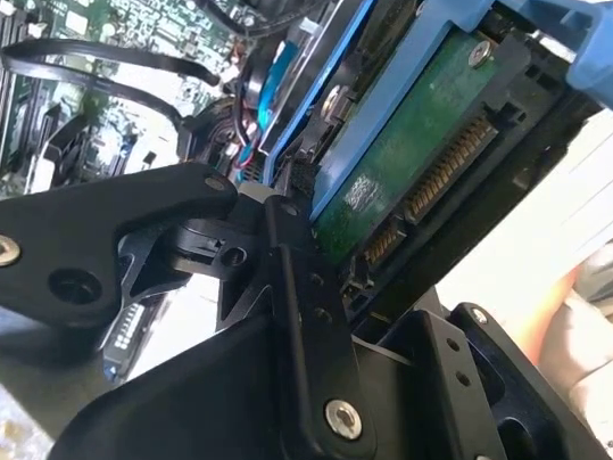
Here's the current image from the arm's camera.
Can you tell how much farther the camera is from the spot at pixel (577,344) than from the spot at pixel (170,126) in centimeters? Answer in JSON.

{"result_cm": 22.1}

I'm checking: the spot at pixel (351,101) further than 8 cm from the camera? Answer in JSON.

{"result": true}

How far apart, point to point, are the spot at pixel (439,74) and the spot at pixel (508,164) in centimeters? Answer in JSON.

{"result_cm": 3.0}

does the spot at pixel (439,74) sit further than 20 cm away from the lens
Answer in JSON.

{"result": false}

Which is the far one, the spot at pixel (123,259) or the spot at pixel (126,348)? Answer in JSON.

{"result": "spot at pixel (126,348)"}

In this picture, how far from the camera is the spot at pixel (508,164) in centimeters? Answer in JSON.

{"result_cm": 8.8}

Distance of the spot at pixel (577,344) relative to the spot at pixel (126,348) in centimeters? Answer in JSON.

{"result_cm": 55.3}

